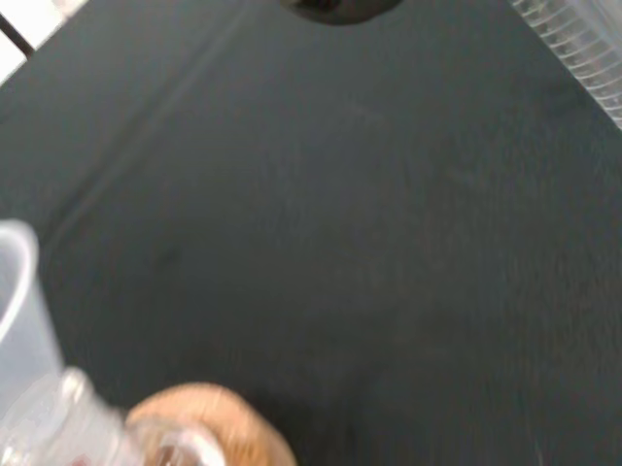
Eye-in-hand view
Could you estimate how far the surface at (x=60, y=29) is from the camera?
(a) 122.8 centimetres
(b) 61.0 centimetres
b

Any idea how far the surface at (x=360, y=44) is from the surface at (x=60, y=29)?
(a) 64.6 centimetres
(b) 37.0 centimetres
b

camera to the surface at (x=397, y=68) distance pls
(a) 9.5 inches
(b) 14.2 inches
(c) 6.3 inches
b

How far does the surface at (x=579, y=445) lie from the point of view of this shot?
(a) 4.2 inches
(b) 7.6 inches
b

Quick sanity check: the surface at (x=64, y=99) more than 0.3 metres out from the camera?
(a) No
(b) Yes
b

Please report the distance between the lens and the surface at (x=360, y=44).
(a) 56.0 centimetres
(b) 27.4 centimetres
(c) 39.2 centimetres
c

